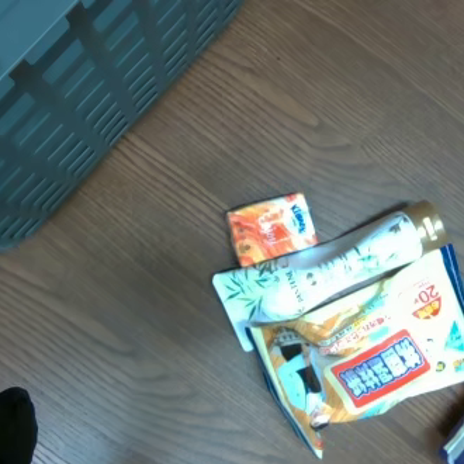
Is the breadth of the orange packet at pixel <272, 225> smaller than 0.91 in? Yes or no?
No.
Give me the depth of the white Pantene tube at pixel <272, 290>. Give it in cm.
About 41.1 cm.
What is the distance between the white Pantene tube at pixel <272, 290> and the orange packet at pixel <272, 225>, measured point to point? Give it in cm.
Around 5.9 cm, point to point.
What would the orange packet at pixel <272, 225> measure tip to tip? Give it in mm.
Approximately 73 mm.
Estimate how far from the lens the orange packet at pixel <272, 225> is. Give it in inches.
It's roughly 16.4 in from the lens.
